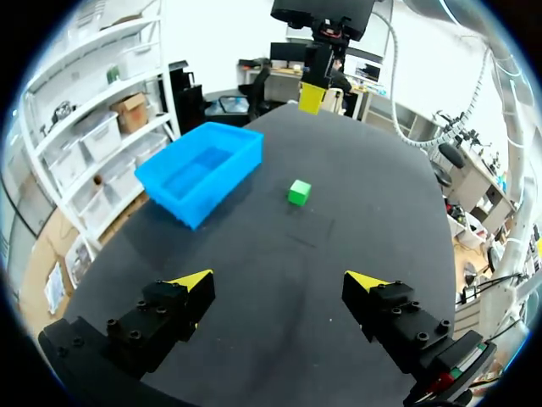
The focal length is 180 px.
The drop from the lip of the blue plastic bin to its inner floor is 6.8 cm.
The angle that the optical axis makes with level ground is 48°.
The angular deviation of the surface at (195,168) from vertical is 87°.
